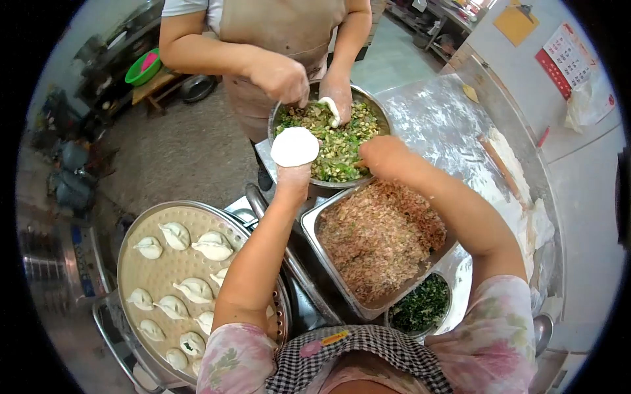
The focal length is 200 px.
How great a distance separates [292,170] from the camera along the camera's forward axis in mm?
300

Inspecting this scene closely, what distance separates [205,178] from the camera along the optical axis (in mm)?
967

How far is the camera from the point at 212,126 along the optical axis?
92.5 centimetres

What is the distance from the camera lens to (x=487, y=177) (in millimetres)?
562

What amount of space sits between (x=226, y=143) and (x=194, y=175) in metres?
0.251

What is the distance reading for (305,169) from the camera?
30.5 cm

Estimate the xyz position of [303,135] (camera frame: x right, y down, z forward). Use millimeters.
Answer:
(-32, -101, 313)

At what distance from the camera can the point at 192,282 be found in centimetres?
33.1

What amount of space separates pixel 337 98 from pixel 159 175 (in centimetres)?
108.4

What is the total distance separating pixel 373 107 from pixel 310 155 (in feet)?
0.899

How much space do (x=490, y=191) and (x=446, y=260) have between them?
342 mm

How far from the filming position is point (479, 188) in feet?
1.799

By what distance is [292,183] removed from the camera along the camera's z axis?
300 millimetres

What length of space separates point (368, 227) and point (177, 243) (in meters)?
0.426

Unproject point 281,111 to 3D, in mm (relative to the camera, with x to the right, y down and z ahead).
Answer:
(-96, -200, 428)

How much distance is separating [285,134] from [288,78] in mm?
102

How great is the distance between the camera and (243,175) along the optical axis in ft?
3.489

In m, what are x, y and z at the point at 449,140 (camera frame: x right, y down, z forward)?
(0.428, -0.198, 0.572)
